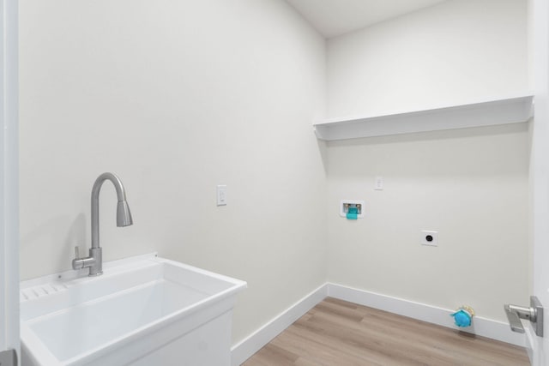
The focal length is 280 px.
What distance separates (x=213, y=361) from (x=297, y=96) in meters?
2.02

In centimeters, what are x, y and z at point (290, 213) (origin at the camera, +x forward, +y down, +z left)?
(231, 25, -13)

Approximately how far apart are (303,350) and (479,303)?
4.49 feet

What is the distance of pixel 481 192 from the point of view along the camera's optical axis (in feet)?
6.88

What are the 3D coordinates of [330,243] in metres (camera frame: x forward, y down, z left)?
(2.82, 0.61, -0.56)

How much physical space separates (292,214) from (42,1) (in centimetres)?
189

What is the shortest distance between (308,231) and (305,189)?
1.25 feet

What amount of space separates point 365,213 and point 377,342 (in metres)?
1.05

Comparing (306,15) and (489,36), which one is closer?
(489,36)

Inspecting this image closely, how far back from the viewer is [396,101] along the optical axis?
2449 mm

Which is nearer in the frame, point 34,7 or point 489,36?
point 34,7

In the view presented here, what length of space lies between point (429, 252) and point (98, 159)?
2382mm

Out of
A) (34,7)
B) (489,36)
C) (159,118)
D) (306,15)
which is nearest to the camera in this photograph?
(34,7)

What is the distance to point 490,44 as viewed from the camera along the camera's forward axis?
2051mm

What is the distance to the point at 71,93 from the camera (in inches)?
41.6

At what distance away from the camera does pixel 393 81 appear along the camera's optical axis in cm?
246

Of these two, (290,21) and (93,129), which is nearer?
(93,129)

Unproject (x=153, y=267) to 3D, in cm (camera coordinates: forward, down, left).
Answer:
(119, 35, 51)

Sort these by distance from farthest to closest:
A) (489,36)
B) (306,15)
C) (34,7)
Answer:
(306,15) → (489,36) → (34,7)

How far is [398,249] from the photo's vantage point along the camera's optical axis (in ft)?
8.00

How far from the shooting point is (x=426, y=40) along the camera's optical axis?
230 cm

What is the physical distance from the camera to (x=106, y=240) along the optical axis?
114 centimetres

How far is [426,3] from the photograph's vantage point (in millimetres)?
2252
